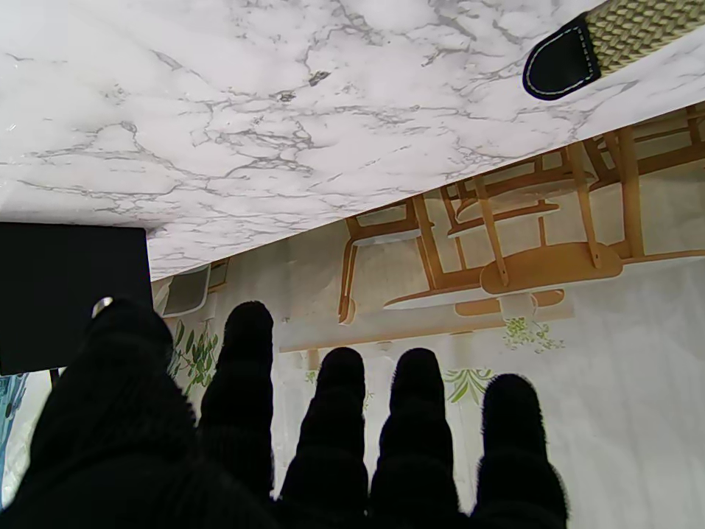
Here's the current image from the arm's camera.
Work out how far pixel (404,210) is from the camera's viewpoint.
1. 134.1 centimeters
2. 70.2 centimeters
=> 2. 70.2 centimeters
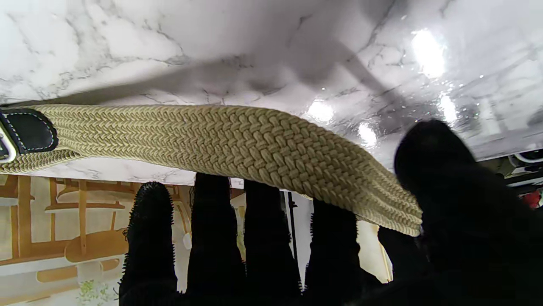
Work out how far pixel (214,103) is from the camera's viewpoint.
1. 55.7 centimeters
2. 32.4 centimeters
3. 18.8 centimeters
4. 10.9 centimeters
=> 3. 18.8 centimeters
